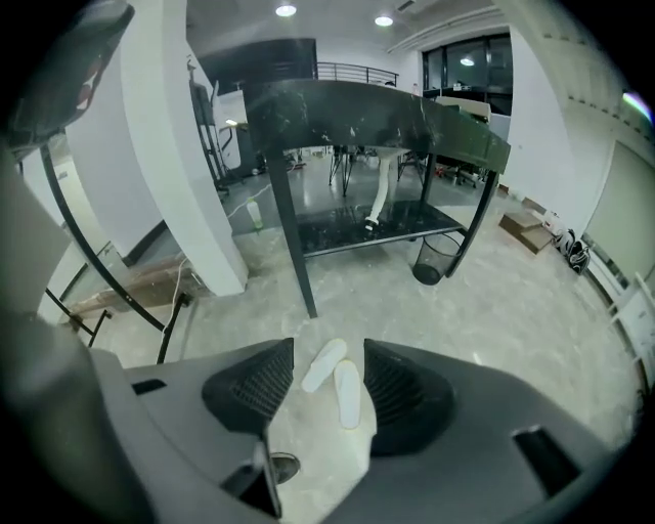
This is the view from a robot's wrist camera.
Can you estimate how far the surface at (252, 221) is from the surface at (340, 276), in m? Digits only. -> 0.717
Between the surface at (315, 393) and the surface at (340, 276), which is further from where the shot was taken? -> surface at (340, 276)
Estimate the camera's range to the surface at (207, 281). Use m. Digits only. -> 0.792
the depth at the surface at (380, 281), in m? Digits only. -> 0.937
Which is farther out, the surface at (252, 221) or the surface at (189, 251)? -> surface at (252, 221)
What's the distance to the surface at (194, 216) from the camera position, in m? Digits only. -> 0.556
